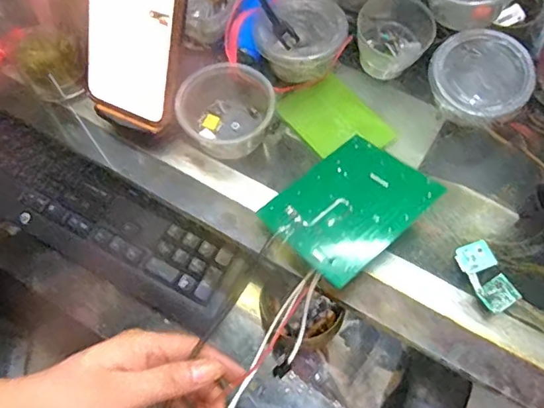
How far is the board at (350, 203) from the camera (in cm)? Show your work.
Endpoints: (297, 254), (398, 159)
Real size ≈ 10.4 cm
Apparent size = √((398 − 297)² + (254 − 159)²) = 139 px
Focal length ≈ 510 px
Depth = focal length × real size ÷ apparent size = 510 × 10.4 ÷ 139 = 38.2 cm
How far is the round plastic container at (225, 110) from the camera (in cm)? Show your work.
Endpoints: (174, 110), (274, 110)
Real size ≈ 8.3 cm
Apparent size = 274 − 174 = 100 px
Depth = focal length × real size ÷ apparent size = 510 × 8.3 ÷ 100 = 42.3 cm
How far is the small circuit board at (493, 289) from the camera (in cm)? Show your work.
Endpoints: (464, 245), (506, 309)
Real size ≈ 5.5 cm
Apparent size = √((506 − 464)² + (309 − 245)²) = 77 px
Depth = focal length × real size ÷ apparent size = 510 × 5.5 ÷ 77 = 36.4 cm
